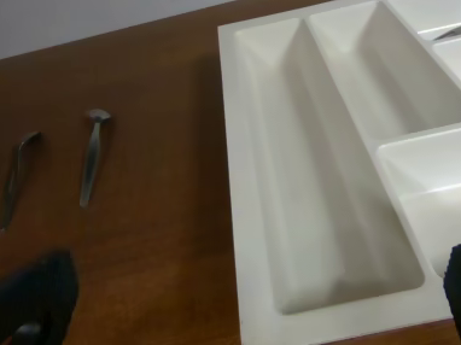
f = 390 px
Laterally, the metal spoon seen at (98,115) lies away from the gripper tips by 182 mm to the left.
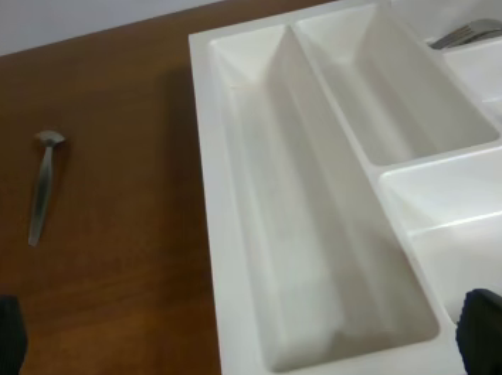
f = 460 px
Laterally, the metal spoon seen at (50,137) lies away from the gripper tips by 175 mm to the left.
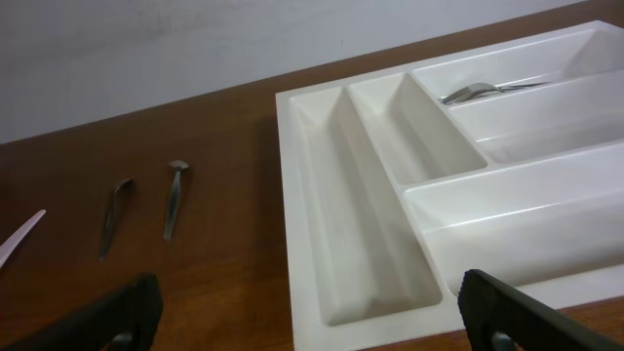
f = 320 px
Laterally, the metal spoon seen at (178,165) lies away from the gripper tips by 182 mm to the left.
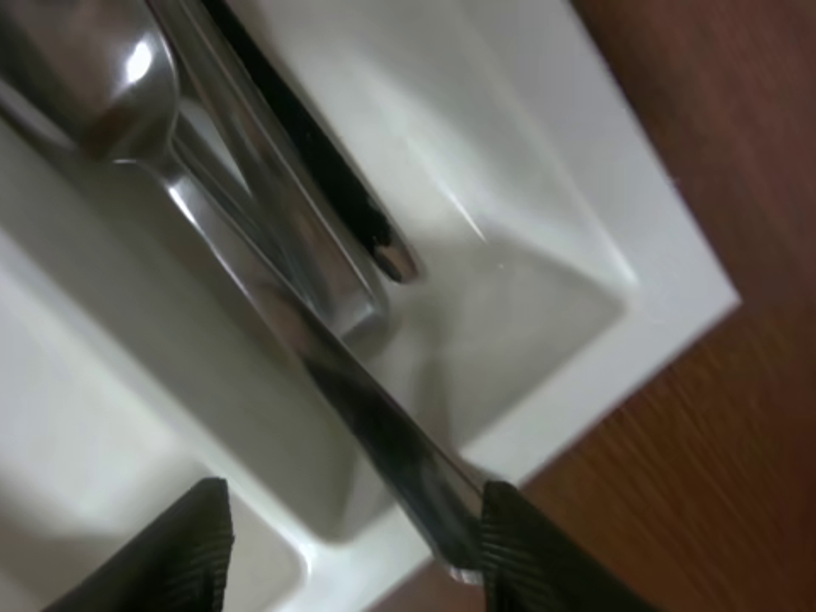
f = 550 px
Laterally, the spoon seen at (68,58) lies away from the gripper tips by 62 mm to the left.
